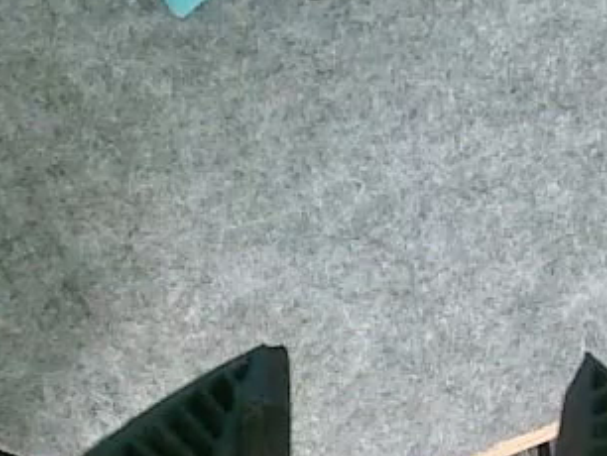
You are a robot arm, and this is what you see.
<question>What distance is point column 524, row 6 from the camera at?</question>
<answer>about 22.2 centimeters</answer>
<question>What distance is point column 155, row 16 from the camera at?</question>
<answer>about 21.8 centimeters</answer>
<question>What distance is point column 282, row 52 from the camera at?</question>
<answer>about 22.3 centimeters</answer>
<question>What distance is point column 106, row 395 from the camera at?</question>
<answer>about 25.2 centimeters</answer>
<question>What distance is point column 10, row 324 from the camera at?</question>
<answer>about 24.3 centimeters</answer>
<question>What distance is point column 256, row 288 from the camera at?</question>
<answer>about 24.3 centimeters</answer>
